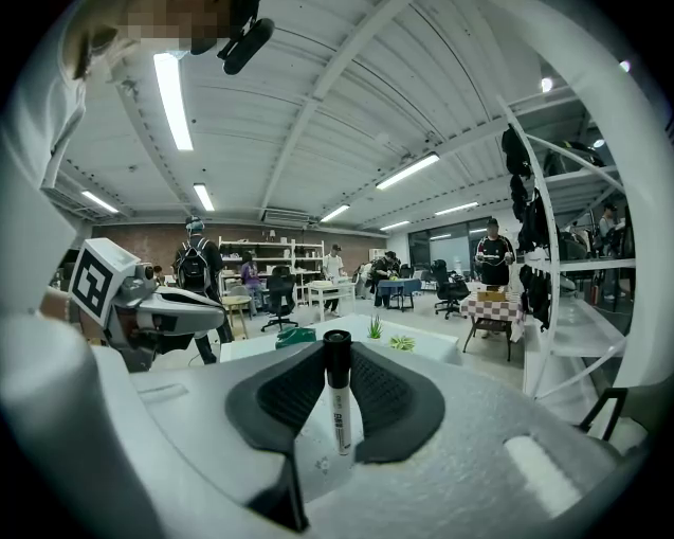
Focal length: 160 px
<question>From where the camera sits, does the spot at pixel x=466, y=196 lie nearer than the white pen seen at x=338, y=407?</question>
<answer>nope</answer>
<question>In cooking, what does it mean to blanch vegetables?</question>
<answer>Boil briefly, then cool in ice water</answer>
<question>How far off is the spot at pixel x=419, y=184 from the spot at pixel x=367, y=177 in m?</question>
<answer>1.22</answer>
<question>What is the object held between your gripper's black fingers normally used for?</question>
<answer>Writing or marking</answer>
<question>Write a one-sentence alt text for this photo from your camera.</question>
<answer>A fisheye view from a gripper in a busy workshop with people, tables, office chairs and shelves under a white ceiling.</answer>
<question>Compute the norm of the vector from the spot at pixel x=346, y=207 to the white pen seen at x=338, y=407. In m, please.</question>
<answer>3.78</answer>
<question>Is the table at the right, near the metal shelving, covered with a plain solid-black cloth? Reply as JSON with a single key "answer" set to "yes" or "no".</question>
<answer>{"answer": "no"}</answer>
<question>Please report the distance between the lens and the spot at pixel x=367, y=177. In m, please.</question>
<answer>2.86</answer>
